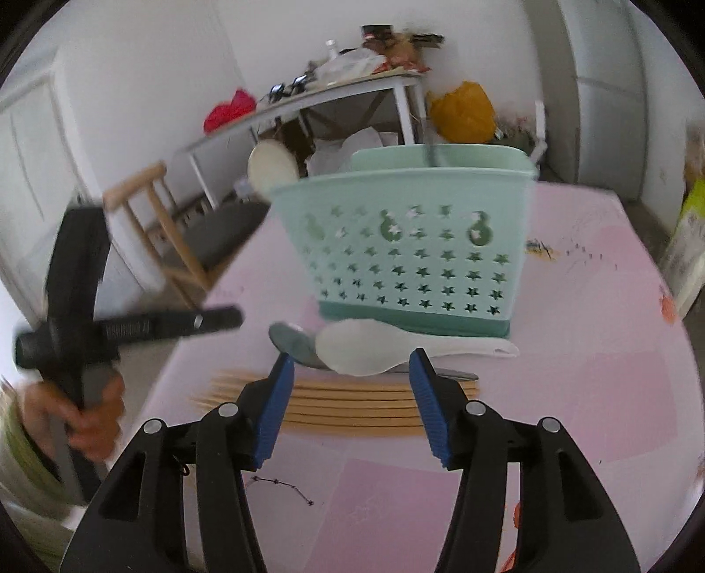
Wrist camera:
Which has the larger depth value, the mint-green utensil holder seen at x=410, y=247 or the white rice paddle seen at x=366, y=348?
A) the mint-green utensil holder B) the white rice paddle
B
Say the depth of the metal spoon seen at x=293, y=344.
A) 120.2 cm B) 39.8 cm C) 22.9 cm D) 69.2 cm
C
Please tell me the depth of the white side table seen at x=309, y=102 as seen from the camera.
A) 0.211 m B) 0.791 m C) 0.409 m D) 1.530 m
B
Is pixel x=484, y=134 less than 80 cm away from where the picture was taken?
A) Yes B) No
B
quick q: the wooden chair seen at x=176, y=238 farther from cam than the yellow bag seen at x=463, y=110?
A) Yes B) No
B
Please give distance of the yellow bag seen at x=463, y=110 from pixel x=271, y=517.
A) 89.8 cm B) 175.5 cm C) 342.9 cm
B
